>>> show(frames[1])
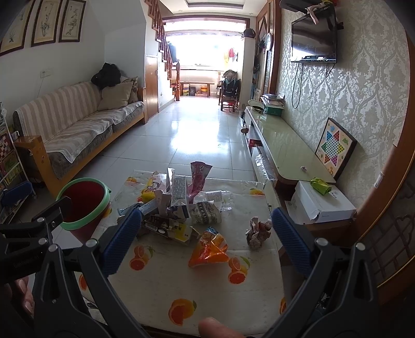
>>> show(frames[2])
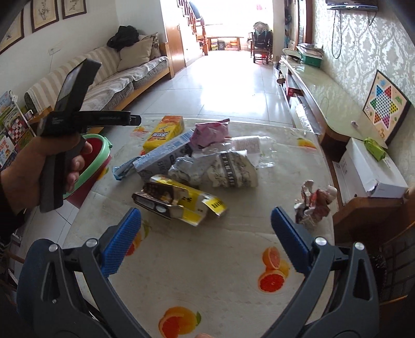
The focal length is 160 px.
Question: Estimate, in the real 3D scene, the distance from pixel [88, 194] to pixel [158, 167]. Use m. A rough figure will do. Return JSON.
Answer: {"value_m": 0.2}

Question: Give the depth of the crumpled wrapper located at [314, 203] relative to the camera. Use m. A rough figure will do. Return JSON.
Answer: {"value_m": 0.2}

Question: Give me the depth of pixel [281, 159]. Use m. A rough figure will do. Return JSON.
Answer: {"value_m": 0.3}

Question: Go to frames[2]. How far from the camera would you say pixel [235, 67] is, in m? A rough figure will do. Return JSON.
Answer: {"value_m": 2.3}

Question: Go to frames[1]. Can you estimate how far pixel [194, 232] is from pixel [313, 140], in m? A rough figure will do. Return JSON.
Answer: {"value_m": 1.1}

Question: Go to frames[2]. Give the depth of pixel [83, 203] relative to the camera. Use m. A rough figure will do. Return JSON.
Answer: {"value_m": 0.3}

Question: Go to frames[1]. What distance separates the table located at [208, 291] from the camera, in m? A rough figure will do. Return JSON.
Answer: {"value_m": 0.3}

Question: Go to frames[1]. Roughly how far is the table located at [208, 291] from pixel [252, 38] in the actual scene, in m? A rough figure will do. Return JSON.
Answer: {"value_m": 3.5}

